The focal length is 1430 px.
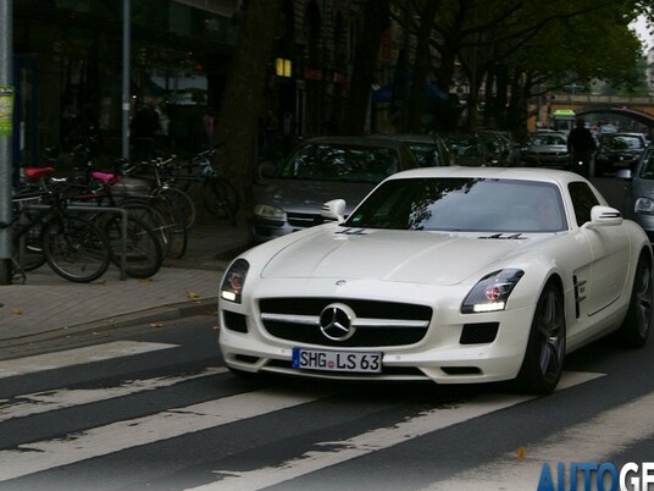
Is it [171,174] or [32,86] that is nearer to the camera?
[32,86]

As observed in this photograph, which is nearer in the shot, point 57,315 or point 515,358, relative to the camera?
point 515,358

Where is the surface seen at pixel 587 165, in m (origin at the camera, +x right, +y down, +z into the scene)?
(6.51, -2.00, 35.74)

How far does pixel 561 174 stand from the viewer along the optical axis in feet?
35.1

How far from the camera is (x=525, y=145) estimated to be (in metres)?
63.4

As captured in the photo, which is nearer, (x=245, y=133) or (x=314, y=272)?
(x=314, y=272)

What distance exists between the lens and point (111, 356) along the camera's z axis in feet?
34.4

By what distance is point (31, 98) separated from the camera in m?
16.7

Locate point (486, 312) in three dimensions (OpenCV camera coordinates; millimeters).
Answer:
(922, 385, 8292)

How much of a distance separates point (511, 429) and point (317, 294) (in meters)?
1.44

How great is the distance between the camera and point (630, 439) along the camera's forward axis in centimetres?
747

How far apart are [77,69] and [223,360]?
20885 mm

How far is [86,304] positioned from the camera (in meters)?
12.8

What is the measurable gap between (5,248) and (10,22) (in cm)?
212

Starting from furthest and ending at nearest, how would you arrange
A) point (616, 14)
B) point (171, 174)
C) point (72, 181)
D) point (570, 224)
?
point (616, 14)
point (171, 174)
point (72, 181)
point (570, 224)

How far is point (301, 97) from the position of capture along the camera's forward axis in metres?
51.5

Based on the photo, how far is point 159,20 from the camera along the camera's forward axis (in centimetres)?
3104

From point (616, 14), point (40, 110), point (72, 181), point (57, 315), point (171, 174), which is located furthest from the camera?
point (616, 14)

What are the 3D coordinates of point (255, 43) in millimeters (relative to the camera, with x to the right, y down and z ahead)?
(-1059, -2995, 21279)

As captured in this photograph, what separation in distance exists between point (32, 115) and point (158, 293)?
4104mm

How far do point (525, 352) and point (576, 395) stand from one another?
586 mm

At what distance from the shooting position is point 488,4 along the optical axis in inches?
2298

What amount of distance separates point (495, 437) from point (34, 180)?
29.1ft
